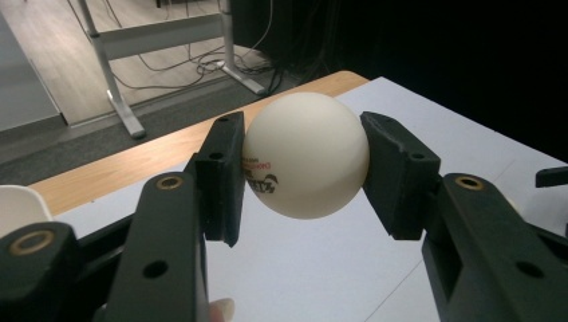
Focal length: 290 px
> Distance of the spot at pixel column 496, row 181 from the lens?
42.9 cm
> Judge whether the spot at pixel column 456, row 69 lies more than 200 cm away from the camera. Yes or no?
no
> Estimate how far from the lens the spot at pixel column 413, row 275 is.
30.6 cm
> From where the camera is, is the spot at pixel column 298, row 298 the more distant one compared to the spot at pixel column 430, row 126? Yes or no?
no
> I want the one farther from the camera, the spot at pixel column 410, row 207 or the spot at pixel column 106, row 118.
the spot at pixel column 106, row 118
